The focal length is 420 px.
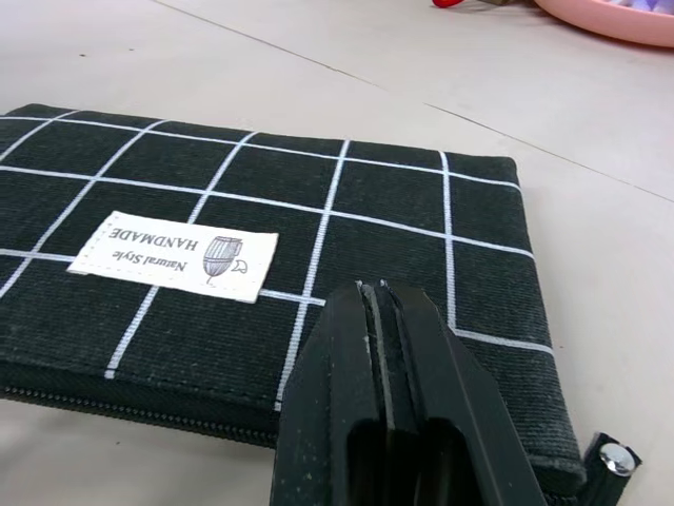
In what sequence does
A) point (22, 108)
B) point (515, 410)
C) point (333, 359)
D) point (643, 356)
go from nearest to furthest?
point (333, 359), point (515, 410), point (643, 356), point (22, 108)

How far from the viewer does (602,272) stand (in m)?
0.151

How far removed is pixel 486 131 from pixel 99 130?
0.181 m

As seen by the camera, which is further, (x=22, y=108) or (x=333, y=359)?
(x=22, y=108)

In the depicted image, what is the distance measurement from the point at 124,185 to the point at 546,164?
0.601 ft

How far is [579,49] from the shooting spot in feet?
0.978

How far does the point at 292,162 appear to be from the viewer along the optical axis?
5.90 inches

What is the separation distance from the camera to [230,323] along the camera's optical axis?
9.8 centimetres

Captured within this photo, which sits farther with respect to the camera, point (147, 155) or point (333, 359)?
point (147, 155)

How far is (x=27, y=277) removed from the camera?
0.356 ft

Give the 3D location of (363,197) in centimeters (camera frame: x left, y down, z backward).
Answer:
(-1.1, -1.8, -13.8)

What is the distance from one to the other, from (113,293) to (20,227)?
1.80 inches

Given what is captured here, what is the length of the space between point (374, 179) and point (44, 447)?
0.123m

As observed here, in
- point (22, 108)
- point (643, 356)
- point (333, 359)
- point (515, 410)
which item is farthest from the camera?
point (22, 108)

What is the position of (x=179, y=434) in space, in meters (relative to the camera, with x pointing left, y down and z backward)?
(0.040, 0.047, -0.107)

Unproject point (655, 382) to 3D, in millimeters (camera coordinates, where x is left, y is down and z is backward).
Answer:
(-95, 38, -120)

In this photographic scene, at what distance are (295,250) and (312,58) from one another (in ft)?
0.623

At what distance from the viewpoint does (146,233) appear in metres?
0.120

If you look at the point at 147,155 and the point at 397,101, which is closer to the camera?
the point at 147,155

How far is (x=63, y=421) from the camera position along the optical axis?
0.107 metres

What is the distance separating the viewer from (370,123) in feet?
0.704

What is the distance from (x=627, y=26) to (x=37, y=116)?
37.0 centimetres

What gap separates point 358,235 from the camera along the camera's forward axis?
12.6 centimetres
